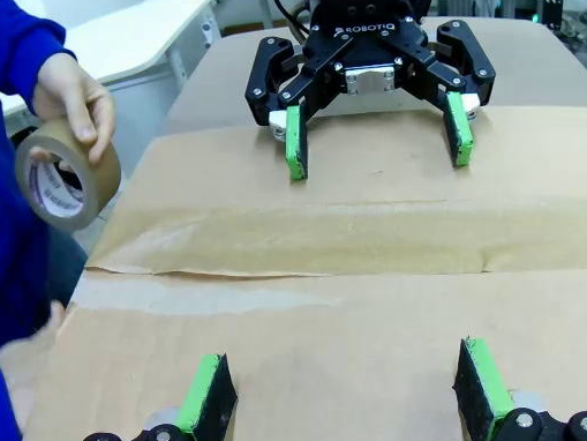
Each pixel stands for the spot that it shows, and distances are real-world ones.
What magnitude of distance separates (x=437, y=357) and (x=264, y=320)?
6.9 centimetres

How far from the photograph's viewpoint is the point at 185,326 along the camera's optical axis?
17.1 cm

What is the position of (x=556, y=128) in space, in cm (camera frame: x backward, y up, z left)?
(-22.7, 6.0, -16.8)

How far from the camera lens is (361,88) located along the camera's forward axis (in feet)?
0.81

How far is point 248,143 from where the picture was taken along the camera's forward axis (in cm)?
27.2

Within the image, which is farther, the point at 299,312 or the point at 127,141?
the point at 127,141

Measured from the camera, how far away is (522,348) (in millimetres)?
134

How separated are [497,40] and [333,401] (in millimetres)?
607

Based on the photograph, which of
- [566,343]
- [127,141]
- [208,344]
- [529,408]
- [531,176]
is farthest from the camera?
[127,141]

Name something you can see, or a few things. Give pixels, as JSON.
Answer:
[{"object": "brown tape roll", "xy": [62, 174]}]

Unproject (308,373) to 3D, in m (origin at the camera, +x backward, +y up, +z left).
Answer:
(-0.145, -0.055, -0.005)

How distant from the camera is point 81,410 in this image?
0.481ft

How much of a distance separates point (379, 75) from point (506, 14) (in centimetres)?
188.5

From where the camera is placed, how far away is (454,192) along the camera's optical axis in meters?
0.21

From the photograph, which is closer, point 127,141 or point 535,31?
point 535,31

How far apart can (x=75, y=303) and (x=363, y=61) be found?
0.21 metres

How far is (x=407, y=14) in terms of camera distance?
0.800ft

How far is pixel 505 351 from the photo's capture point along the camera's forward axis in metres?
0.14
